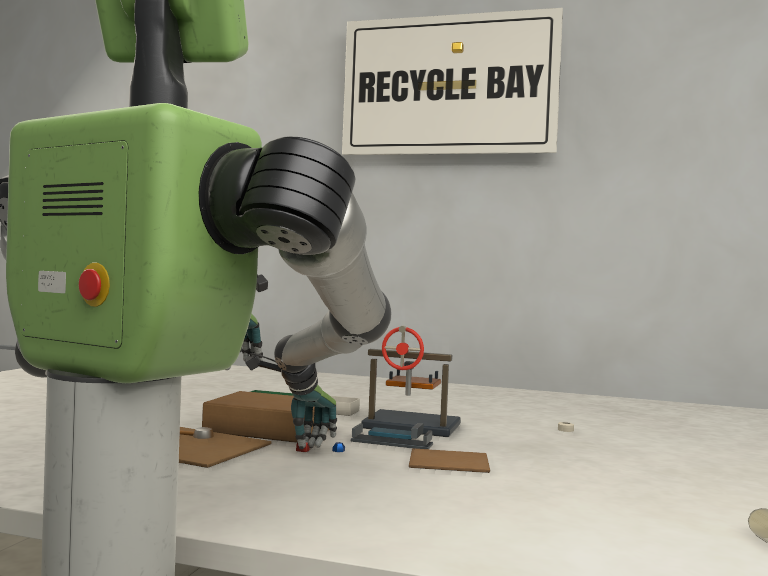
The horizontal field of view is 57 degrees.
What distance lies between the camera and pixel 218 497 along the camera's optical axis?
1.160 m

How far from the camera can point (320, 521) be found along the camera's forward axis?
3.503 feet

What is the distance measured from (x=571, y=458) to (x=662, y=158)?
57.19 inches

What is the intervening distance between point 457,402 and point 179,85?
58.04 inches

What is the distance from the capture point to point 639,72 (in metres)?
2.552

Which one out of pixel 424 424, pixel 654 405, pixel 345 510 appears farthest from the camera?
pixel 654 405

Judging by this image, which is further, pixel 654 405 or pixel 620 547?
pixel 654 405

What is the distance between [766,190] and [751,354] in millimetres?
574

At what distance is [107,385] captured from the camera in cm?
76.6

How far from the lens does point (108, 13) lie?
87.9cm

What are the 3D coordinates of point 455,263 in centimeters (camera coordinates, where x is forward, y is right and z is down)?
(274.6, 28.0, -9.6)

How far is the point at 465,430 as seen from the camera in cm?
174.0

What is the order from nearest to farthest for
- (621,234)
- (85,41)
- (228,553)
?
1. (228,553)
2. (621,234)
3. (85,41)

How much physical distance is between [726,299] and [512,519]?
172.9 centimetres

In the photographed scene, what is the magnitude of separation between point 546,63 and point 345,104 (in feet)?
2.536

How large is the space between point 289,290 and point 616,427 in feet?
5.021

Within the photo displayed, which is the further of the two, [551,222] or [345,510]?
[551,222]

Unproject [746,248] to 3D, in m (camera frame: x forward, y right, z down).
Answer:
(2.459, 1.271, -0.138)

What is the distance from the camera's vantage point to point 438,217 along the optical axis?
9.064 ft

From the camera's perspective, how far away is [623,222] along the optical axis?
8.436 feet

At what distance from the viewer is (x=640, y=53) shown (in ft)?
8.366

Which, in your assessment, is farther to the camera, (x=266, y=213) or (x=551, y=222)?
(x=551, y=222)

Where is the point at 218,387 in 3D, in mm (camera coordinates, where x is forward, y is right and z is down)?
(2220, -524, 315)
